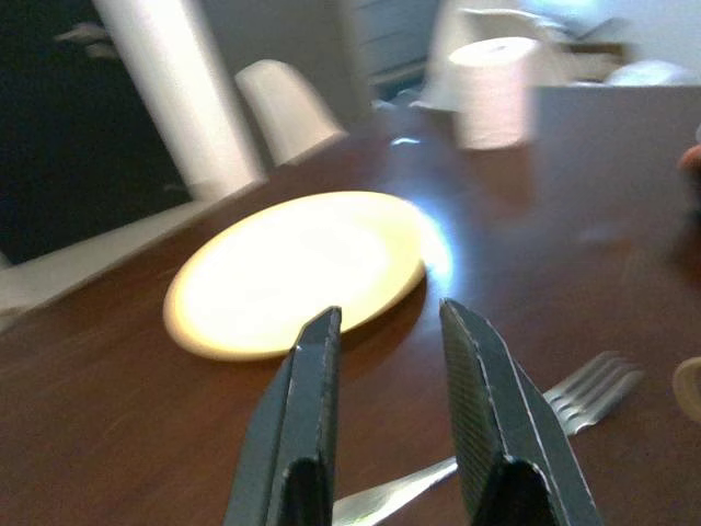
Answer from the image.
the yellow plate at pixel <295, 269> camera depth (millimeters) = 373
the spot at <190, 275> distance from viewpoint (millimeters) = 378
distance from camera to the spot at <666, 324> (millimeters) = 237
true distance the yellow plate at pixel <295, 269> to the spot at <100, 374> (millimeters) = 163
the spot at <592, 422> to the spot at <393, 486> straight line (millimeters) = 95
